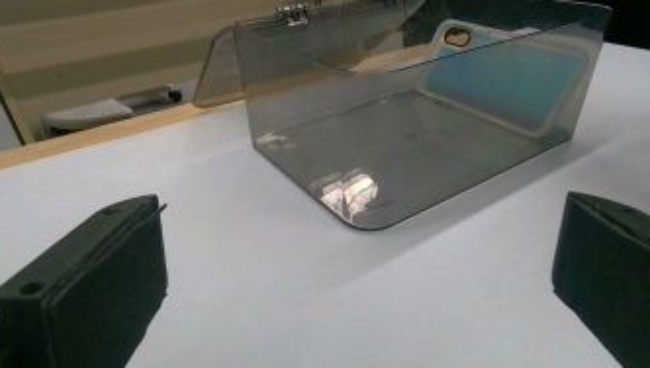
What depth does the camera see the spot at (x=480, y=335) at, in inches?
7.6 inches
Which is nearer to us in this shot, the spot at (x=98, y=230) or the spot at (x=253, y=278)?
the spot at (x=98, y=230)
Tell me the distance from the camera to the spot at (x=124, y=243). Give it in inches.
3.0 inches
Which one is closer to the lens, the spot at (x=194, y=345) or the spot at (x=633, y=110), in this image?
the spot at (x=194, y=345)
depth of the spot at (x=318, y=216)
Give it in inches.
10.7 inches
